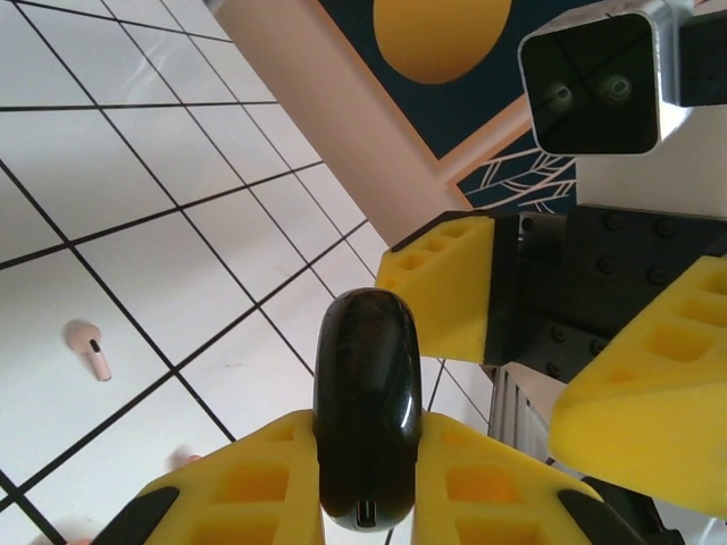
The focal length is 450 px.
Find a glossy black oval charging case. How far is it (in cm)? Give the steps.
Position in the image: (367, 391)
Edge pixels: (314, 409), (420, 409)
Size in pixels = 420 - 314 = 106 px
Physical size ≈ 1.9 cm
Depth = focal length * physical size / size in pixels = 450 * 1.9 / 106 = 8.1 cm
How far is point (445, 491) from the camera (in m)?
0.06
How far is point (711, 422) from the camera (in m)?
0.08
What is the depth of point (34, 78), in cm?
31.9
